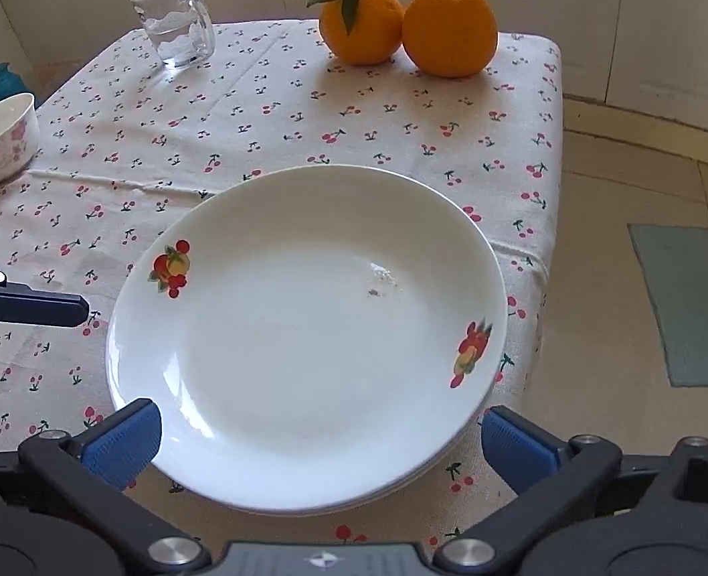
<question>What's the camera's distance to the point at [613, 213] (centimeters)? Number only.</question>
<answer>99.6</answer>
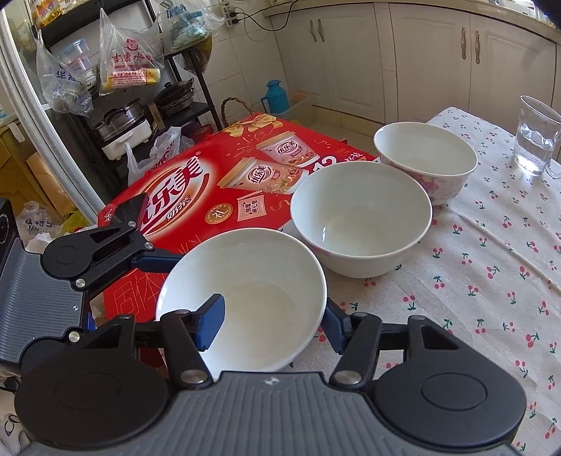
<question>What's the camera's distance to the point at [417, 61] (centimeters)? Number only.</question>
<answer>81.8</answer>
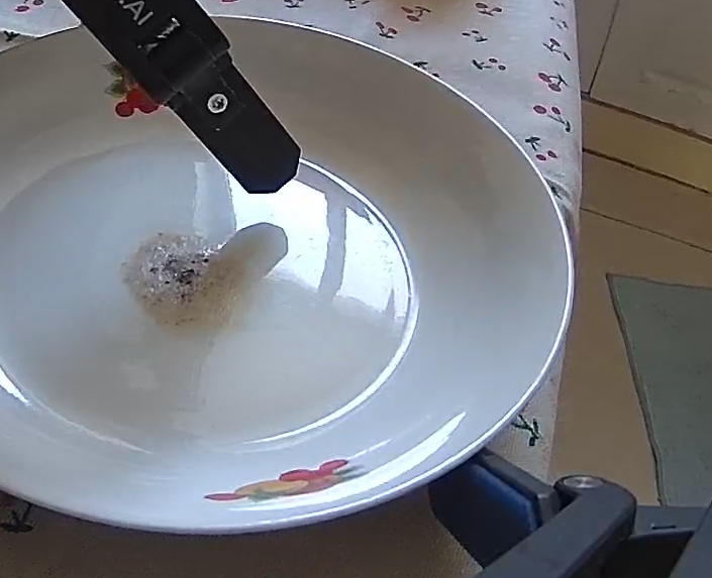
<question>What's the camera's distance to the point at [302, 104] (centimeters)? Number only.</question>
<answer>21.0</answer>
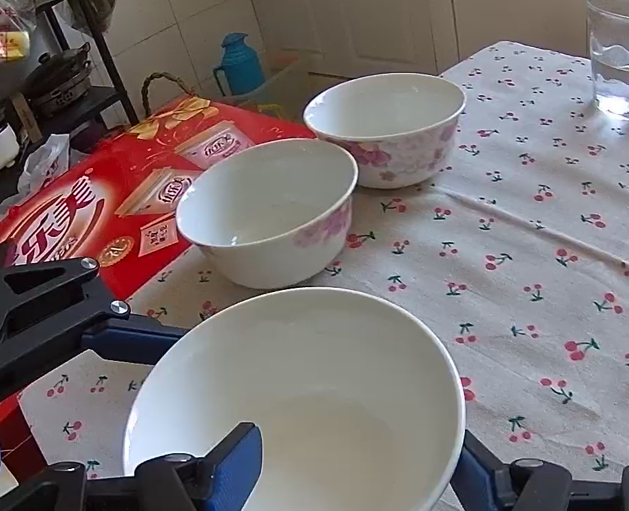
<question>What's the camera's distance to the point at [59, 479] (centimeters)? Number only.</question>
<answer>8.4</answer>
